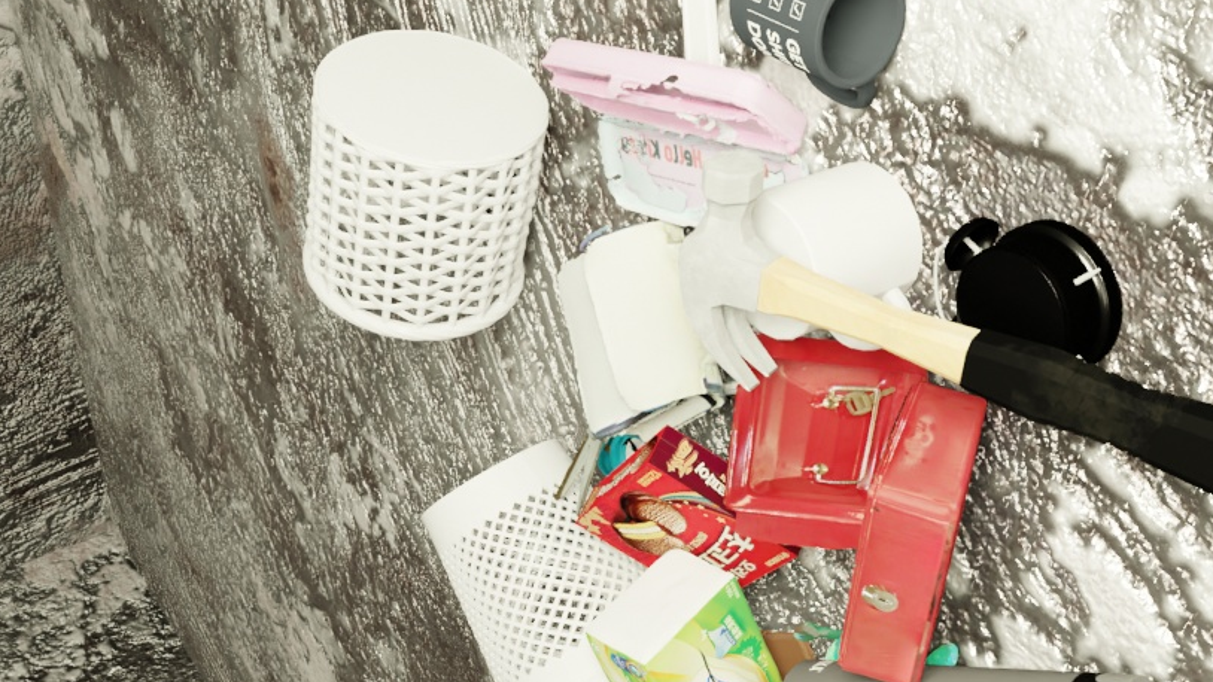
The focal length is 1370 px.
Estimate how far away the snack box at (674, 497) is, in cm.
106.6
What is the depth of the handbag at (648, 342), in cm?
100.5
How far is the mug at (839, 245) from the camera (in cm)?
84.6
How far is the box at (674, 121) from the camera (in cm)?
94.0
